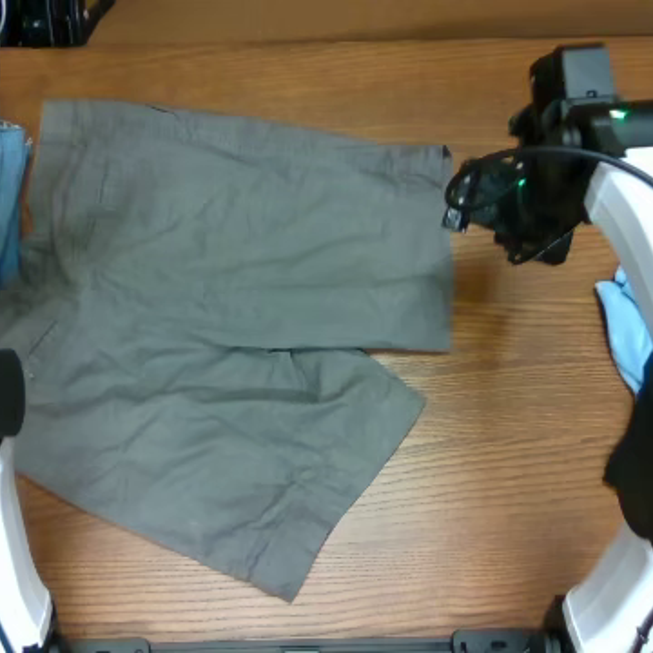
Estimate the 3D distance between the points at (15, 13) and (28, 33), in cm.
1.9
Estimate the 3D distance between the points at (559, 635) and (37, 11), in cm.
64.7
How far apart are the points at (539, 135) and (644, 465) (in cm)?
30.7
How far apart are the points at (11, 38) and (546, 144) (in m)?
0.401
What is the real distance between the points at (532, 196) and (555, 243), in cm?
7.9
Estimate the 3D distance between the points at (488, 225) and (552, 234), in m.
0.063
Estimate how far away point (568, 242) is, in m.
0.759
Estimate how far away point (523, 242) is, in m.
0.756
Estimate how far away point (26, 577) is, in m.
0.668
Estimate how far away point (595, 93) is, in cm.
64.1
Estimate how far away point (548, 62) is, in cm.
66.9
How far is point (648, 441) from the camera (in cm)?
49.6
